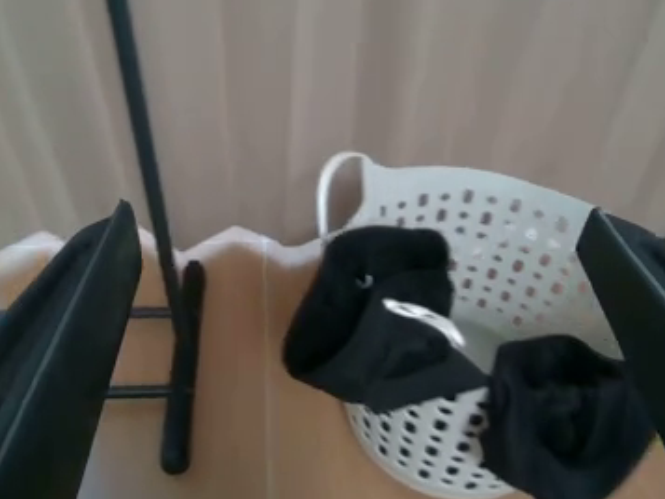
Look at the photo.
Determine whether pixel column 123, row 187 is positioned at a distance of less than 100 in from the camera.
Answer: Yes
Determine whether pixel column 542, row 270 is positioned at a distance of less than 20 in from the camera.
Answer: No
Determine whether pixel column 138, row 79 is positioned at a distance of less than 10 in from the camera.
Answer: No
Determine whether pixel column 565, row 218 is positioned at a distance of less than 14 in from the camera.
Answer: No
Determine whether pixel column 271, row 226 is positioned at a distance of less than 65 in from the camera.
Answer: Yes
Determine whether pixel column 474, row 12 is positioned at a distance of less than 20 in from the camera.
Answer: No
